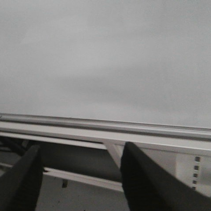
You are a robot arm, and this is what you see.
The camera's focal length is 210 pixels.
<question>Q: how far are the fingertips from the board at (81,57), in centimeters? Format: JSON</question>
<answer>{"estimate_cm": 13.7}</answer>
